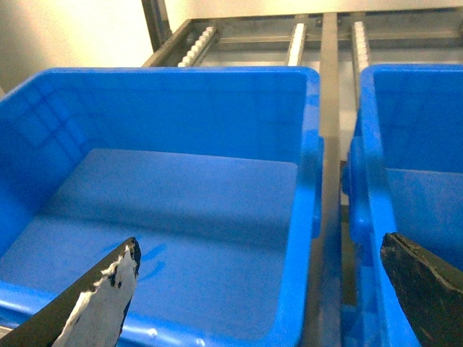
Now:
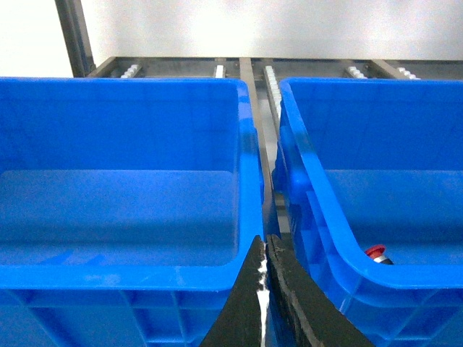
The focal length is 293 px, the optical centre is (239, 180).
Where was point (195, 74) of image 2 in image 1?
[273, 34]
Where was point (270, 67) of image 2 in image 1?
[360, 24]
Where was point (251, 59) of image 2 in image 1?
[337, 14]
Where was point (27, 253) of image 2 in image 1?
[106, 232]
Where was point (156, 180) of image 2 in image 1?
[219, 168]
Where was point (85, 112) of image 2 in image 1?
[153, 101]
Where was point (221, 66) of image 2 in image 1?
[301, 25]
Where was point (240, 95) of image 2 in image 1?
[309, 94]
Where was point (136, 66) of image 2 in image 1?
[211, 29]
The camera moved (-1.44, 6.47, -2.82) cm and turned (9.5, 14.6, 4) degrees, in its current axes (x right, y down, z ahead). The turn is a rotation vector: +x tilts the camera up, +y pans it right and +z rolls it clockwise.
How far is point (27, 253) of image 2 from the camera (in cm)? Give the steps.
Same point in image 1: (106, 232)
Lens distortion: small
With the camera's turn undone = (106, 232) rotated by (-9.5, -14.6, -4) degrees = (-2, 313)
Disparity in y = 313 - 253 = 60 px
Pixels from centre = 313 - 180 = 133 px
Depth = (focal length * move down - pixels from centre * move ahead) / disparity = (293 * 6.47 - 133 * (-2.82)) / 60 = (1895.71 - (-375.06)) / 60 = 2270.77 / 60 = 37.8 cm
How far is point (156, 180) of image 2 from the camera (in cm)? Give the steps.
Same point in image 1: (219, 168)
Lens distortion: small
With the camera's turn undone = (219, 168) rotated by (-9.5, -14.6, -4) degrees = (141, 222)
Disparity in y = 222 - 180 = 42 px
Pixels from centre = 222 - 180 = 42 px
Depth = (focal length * move down - pixels from centre * move ahead) / disparity = (293 * 6.47 - 42 * (-2.82)) / 42 = (1895.71 - (-118.44)) / 42 = 2014.15 / 42 = 48.0 cm
